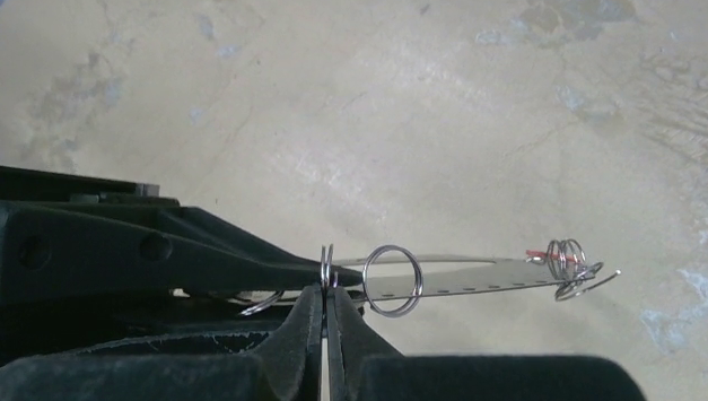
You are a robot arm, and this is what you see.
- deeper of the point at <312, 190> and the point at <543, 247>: The point at <312, 190>.
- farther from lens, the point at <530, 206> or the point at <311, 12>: The point at <311, 12>.
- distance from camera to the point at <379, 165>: 406 mm.
